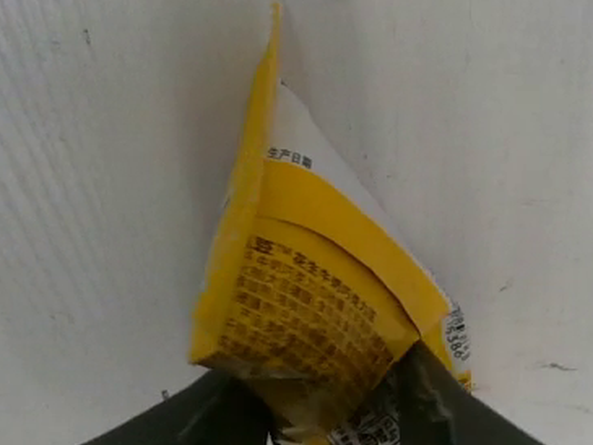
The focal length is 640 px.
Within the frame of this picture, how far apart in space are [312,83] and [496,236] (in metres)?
0.060

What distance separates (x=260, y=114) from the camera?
12.0 centimetres

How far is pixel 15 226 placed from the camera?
13.4 cm

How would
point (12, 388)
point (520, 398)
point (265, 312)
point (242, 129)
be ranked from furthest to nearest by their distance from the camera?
point (520, 398)
point (12, 388)
point (242, 129)
point (265, 312)

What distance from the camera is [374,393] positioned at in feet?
0.428

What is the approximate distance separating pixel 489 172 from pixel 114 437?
0.099 metres

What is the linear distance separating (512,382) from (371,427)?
0.066 metres

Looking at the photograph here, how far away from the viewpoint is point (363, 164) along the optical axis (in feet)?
0.454

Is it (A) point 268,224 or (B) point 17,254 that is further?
(B) point 17,254

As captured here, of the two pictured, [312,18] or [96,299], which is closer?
[312,18]

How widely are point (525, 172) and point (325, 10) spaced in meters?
0.060

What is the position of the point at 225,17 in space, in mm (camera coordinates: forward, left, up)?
(121, 13, 37)

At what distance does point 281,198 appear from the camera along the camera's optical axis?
114 mm

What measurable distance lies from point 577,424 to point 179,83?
159mm

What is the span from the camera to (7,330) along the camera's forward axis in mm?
145

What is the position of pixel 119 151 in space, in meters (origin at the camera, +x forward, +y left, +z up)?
(0.130, 0.034, 0.014)

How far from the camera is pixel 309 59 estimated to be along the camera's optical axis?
0.415 ft

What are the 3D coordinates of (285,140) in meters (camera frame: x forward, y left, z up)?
(0.120, 0.002, 0.015)

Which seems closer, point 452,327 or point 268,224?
point 268,224

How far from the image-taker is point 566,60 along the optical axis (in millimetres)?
134

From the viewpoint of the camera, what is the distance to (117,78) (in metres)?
0.123

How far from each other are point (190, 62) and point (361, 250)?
4.7cm

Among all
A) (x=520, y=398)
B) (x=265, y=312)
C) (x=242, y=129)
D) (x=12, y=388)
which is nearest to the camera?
(x=265, y=312)
